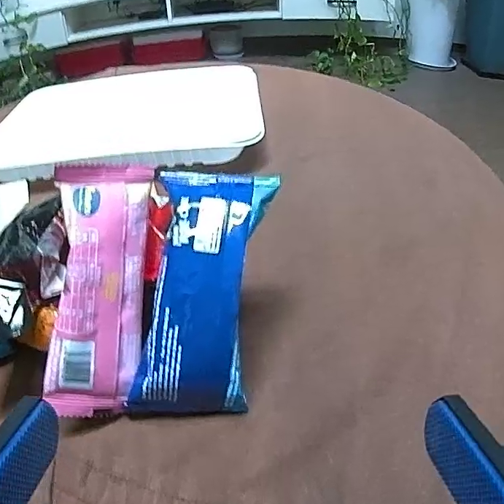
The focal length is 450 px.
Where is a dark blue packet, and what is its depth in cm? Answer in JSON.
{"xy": [199, 297], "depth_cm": 17.9}
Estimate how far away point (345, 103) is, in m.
0.437
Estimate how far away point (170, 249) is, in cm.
18.3
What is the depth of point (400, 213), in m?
0.297
